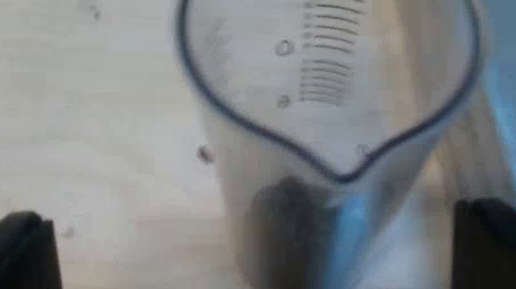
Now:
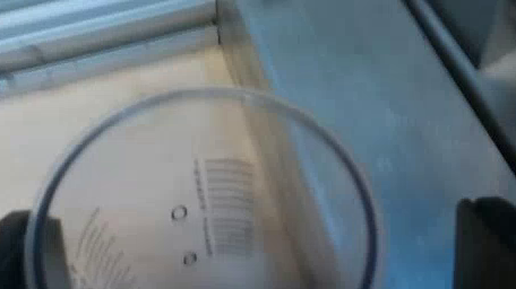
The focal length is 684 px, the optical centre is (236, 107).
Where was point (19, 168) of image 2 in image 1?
hidden
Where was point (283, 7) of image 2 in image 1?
out of view
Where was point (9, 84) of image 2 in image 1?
out of view
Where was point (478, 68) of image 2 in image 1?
out of view
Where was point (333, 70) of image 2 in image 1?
out of view
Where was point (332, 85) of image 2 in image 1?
out of view
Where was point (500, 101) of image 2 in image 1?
out of view
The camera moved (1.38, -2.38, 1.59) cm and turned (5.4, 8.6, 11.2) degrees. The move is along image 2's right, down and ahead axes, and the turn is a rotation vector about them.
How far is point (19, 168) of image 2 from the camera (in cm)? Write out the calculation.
In image 1: hidden, so can't triangulate
Depth by eye: about 24.2 cm
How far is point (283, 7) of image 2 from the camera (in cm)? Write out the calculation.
In image 1: out of view, so can't triangulate
Depth by eye: about 21.6 cm
